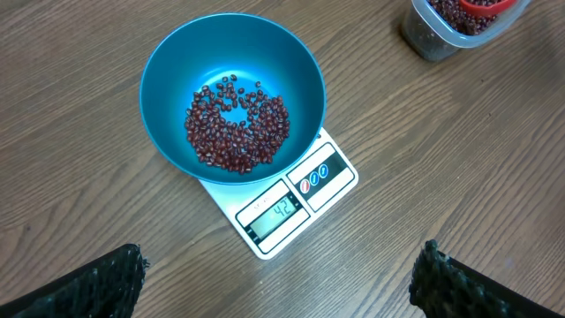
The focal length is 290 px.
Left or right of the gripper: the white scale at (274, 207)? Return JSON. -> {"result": "left"}
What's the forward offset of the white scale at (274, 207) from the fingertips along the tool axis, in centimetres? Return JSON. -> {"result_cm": 19.6}
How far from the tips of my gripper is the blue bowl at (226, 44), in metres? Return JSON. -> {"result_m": 0.268}
